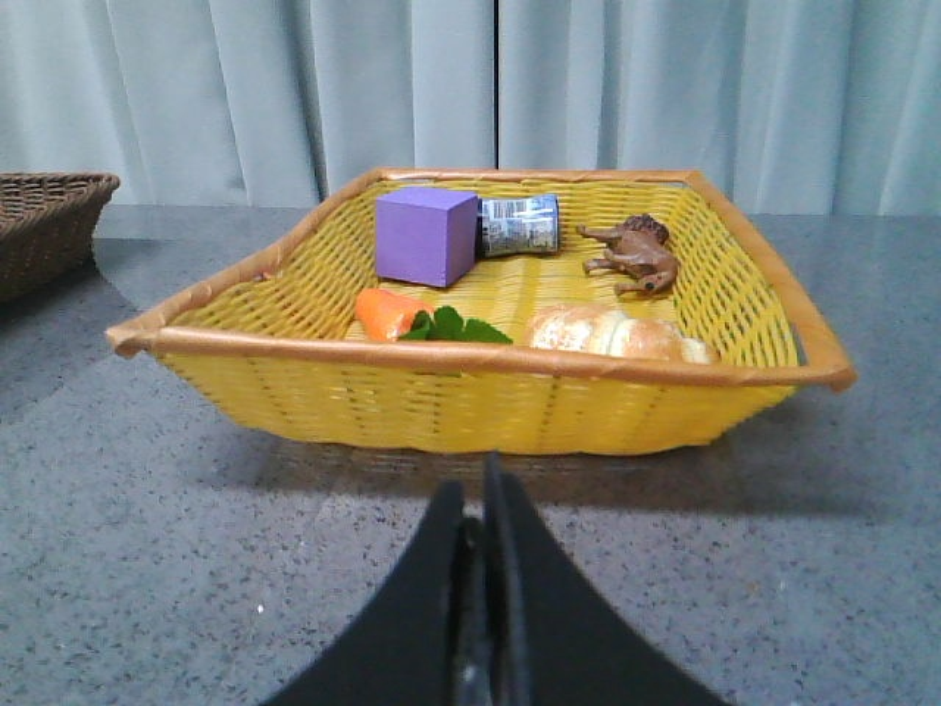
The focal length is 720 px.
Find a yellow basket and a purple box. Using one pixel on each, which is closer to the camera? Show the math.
Yellow basket: pixel (262, 337), depth ≈ 28.1 cm
Purple box: pixel (427, 227), depth ≈ 51.4 cm
Depths: 28.1 < 51.4
Closer: yellow basket
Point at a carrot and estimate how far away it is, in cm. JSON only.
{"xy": [387, 312], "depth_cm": 38.8}
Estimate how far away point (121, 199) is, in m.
0.85
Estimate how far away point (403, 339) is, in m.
0.36
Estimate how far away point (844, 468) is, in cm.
33.3
